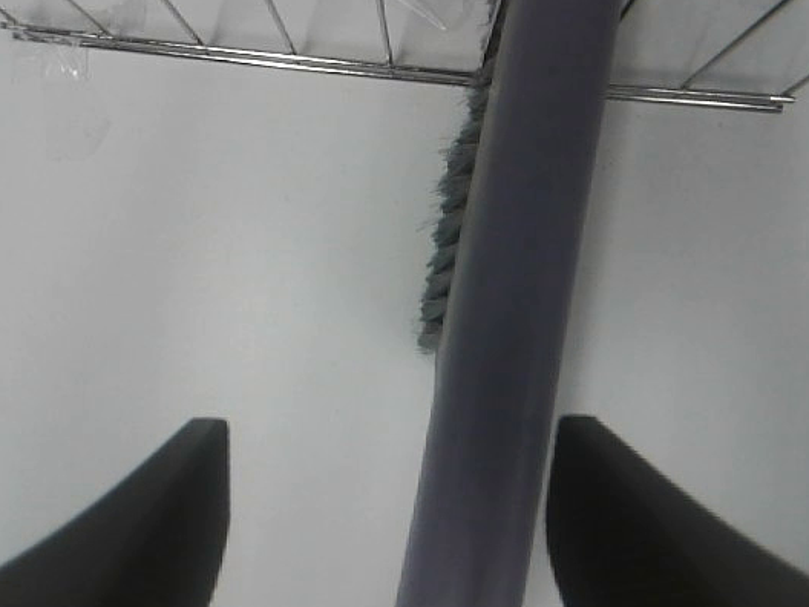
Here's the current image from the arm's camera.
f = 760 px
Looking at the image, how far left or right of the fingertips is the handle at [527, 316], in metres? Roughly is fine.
right by 0.03

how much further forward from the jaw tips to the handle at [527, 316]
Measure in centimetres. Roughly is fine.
6

